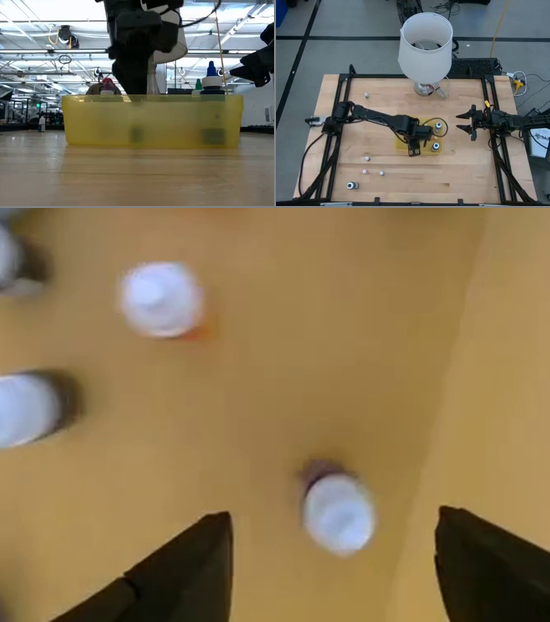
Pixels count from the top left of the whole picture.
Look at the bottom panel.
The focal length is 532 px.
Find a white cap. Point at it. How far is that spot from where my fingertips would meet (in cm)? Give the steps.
Where the fingertips would meet: at (330, 524), depth: about 11.0 cm
White cap: at (337, 510), depth: about 13.7 cm
Ahead = object depth - fingertip depth = 13.7 - 11.0 = 2.7 cm
Right of the fingertips: about 0.5 cm
Down from the fingertips: about 0.2 cm
Straight-line distance = sqrt(ahead^2 + right^2 + down^2) = sqrt(2.7^2 + 0.5^2 + 0.2^2) = 2.8 cm
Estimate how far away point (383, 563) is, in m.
0.17
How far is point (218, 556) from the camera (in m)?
0.09
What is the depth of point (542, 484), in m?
0.17
